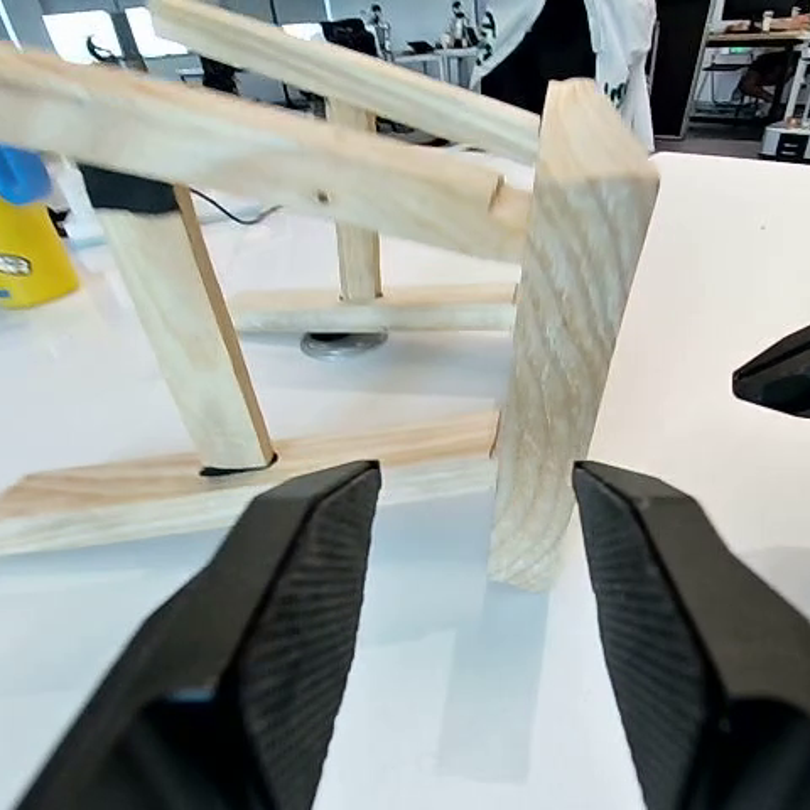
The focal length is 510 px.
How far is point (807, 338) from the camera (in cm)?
15.6
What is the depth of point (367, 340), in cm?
35.6
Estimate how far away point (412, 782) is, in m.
0.144
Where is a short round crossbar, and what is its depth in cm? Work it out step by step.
Position in the image: (181, 321)
Endpoints: (143, 327), (221, 295)
Size in pixels = sqrt((221 - 143)^2 + (327 - 295)^2) = 84 px
True size ≈ 2.8 cm
Depth = focal length * true size / size in pixels = 510 * 2.8 / 84 = 17.0 cm
